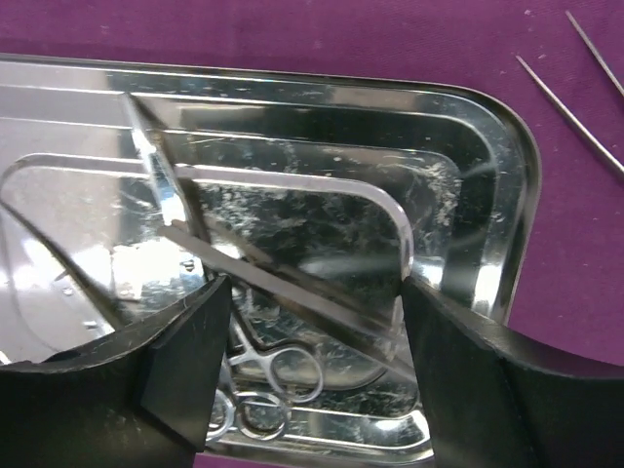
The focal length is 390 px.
tool tip to the tray at x=369, y=182 along axis: 2 cm.
fingertips → the thin silver instrument at x=595, y=141: 11 cm.
the tray at x=369, y=182 lateral offset: Right: 2 cm.
